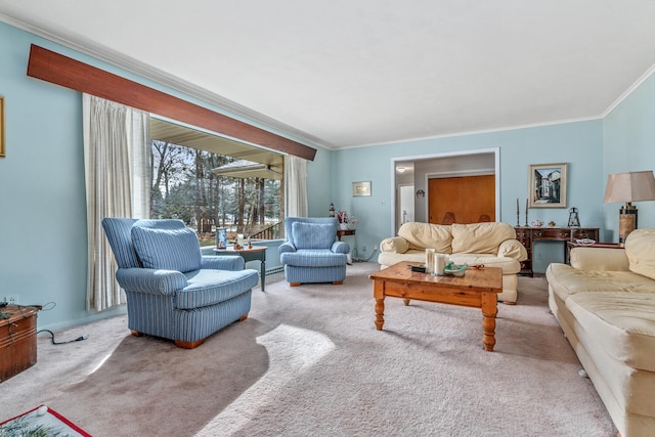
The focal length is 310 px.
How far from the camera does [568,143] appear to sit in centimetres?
473

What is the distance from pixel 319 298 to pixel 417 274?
132cm

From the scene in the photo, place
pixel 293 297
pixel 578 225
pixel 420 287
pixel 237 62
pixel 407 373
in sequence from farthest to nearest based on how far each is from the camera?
1. pixel 578 225
2. pixel 293 297
3. pixel 237 62
4. pixel 420 287
5. pixel 407 373

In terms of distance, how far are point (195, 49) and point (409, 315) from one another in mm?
3055

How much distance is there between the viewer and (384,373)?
184cm

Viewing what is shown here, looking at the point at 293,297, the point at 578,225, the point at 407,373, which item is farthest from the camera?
the point at 578,225

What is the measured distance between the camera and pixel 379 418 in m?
1.44

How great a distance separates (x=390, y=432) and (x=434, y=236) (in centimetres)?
323

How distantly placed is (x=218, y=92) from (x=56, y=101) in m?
1.55

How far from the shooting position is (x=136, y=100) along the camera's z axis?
9.97 feet

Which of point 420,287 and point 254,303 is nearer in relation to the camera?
point 420,287

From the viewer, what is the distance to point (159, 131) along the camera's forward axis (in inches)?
143

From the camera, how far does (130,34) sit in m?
2.48

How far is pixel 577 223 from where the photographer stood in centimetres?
462

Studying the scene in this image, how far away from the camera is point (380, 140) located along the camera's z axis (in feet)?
19.8

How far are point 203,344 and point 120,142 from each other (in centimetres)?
206

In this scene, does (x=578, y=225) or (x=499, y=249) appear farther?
(x=578, y=225)

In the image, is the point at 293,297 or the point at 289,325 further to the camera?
the point at 293,297

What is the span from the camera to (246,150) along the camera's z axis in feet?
16.0

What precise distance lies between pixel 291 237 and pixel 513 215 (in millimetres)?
3655

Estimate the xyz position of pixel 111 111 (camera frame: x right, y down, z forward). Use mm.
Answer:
(-2009, -998, 2881)

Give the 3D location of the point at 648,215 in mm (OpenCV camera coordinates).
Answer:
(3398, -33, 3287)

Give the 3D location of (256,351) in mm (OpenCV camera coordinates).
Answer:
(-492, 921, 2148)
